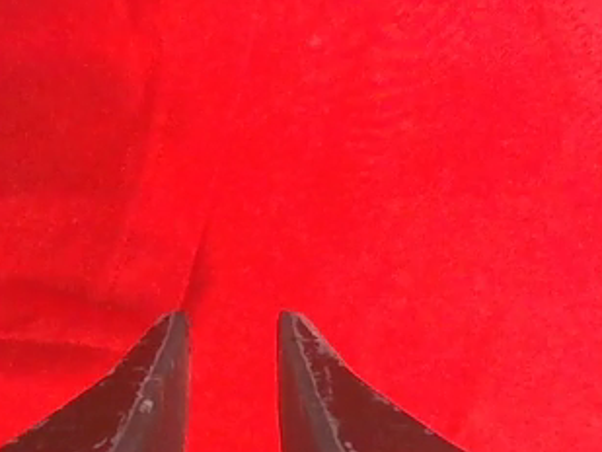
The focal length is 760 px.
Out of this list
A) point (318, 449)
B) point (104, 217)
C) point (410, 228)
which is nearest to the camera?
point (318, 449)

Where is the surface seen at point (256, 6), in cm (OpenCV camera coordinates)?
(-1.0, -4.8, 16.6)

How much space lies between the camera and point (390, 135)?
0.595 ft

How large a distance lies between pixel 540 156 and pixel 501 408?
2.63 inches

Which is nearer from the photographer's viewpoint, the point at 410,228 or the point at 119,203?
the point at 119,203

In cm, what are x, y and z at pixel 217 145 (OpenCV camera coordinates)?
(-1.9, -1.8, 17.1)

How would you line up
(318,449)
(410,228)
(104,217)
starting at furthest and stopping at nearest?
(410,228), (104,217), (318,449)

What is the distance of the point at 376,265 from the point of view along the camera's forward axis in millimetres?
188

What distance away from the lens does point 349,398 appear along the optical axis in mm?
101

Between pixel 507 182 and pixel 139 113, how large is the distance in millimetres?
91

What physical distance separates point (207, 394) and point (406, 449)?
107 mm

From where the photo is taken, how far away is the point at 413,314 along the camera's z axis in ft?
0.637

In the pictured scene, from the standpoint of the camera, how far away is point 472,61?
182 millimetres

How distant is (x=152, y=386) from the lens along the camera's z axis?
0.102 meters

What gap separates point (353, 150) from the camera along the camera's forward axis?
0.591 feet

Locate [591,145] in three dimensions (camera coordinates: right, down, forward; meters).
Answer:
(0.072, -0.020, 0.196)

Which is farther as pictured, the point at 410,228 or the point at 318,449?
the point at 410,228

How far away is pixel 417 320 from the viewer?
0.194 metres

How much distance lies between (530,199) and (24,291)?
124 mm

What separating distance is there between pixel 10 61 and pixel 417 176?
0.096 metres

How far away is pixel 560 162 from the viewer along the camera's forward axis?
0.639 ft

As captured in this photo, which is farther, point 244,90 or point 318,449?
point 244,90

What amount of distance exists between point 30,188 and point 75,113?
1.9 centimetres
